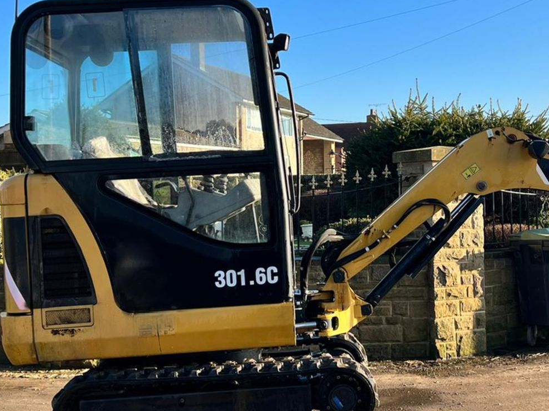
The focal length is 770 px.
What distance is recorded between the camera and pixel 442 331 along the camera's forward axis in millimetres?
7431

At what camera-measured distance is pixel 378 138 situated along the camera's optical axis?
13.2 metres

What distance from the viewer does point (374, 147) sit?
1326 cm

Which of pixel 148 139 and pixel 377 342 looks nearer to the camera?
pixel 148 139

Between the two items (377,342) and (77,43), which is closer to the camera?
(77,43)

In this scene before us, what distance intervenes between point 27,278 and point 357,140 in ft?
32.7

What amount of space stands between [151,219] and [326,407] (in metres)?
1.41

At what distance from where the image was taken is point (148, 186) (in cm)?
428

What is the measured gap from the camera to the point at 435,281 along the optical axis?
739 centimetres

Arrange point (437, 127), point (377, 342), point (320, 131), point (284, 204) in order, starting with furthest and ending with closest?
point (320, 131), point (437, 127), point (377, 342), point (284, 204)

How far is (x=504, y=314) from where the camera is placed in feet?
26.1

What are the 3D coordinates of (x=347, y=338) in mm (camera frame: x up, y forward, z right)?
(-886, 5142, 492)

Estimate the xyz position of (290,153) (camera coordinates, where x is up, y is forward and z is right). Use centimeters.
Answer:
(32, 470, 10)

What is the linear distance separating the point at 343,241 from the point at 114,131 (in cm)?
171

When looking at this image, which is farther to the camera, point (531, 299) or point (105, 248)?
point (531, 299)

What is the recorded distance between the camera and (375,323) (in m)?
7.59

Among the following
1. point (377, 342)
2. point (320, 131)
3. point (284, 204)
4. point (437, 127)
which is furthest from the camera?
point (320, 131)

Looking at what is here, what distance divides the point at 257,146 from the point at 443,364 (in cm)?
398

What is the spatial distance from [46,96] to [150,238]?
98 cm

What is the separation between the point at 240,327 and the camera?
421 centimetres

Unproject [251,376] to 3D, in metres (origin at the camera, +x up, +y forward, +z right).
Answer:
(-0.93, 4.22, -0.12)

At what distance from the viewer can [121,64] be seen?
4.27 meters

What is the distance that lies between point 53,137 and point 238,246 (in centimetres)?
118
